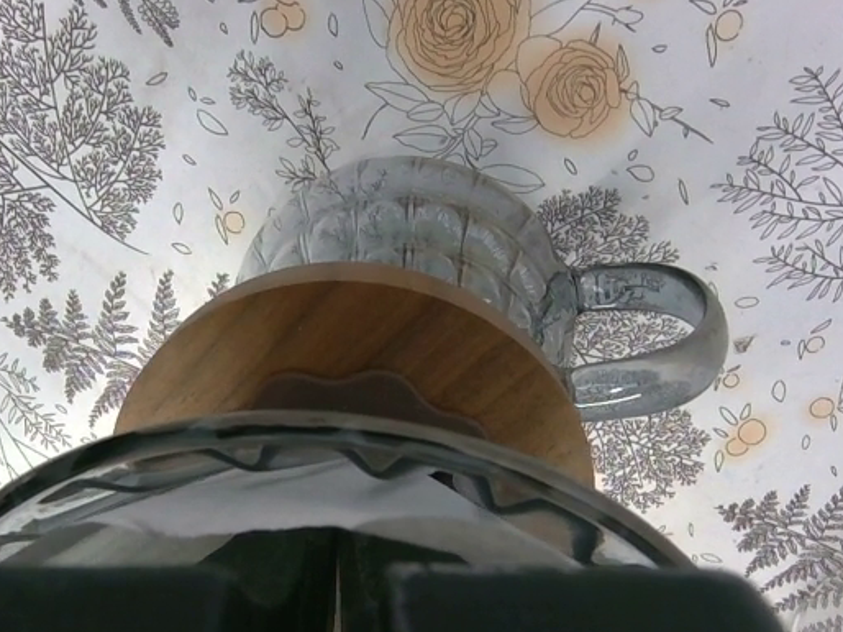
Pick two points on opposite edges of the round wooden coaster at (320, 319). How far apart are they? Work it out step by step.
Physical size ≈ 7.3 cm
Edge pixels: (169, 339), (557, 383)
Size in the image = sqrt((557 - 169)^2 + (383 - 339)^2) = 390 px
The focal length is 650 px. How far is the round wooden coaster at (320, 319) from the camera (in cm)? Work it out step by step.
Distance = focal length * physical size / size in the image = 650 * 7.3 / 390 = 12.2 cm
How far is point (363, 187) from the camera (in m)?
0.194
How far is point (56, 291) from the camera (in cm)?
23.5
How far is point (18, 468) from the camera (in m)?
0.272
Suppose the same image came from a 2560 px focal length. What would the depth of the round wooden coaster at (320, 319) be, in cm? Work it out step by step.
Distance = focal length * physical size / size in the image = 2560 * 7.3 / 390 = 47.9 cm
